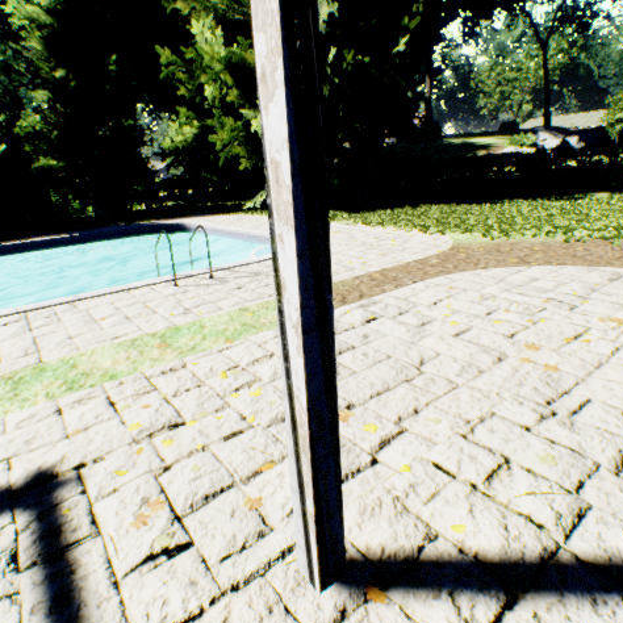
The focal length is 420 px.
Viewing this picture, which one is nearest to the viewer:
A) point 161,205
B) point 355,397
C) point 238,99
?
point 355,397

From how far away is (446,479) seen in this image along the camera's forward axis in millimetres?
2607

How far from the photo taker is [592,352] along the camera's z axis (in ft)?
13.3

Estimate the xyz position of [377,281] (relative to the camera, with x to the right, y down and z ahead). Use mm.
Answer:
(1024, -490, 6678)

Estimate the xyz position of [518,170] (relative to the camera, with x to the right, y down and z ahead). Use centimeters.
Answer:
(944, -655, 1944)

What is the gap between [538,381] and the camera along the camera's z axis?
3.60 m

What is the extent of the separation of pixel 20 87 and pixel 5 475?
41.9m

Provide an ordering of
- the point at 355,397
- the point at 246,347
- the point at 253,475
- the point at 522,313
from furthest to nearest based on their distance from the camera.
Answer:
the point at 522,313 > the point at 246,347 > the point at 355,397 > the point at 253,475

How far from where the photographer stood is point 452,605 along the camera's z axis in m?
1.92

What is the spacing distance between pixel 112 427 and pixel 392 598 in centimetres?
227

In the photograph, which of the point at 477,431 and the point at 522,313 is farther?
the point at 522,313

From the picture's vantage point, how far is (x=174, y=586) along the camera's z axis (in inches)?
79.1

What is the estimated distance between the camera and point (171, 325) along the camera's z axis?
5280 millimetres

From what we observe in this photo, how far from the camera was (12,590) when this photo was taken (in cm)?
200

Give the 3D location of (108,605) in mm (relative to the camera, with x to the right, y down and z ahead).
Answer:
(-906, 1290, 1934)

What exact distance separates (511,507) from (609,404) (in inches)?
56.8

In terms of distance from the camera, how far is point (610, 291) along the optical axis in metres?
5.64

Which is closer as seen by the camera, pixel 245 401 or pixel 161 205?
pixel 245 401

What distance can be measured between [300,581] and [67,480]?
164 cm

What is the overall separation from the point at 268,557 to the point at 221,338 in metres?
2.92

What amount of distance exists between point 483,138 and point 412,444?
41.2 m

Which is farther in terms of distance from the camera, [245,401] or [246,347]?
[246,347]

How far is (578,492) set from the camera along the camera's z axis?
2.49 m
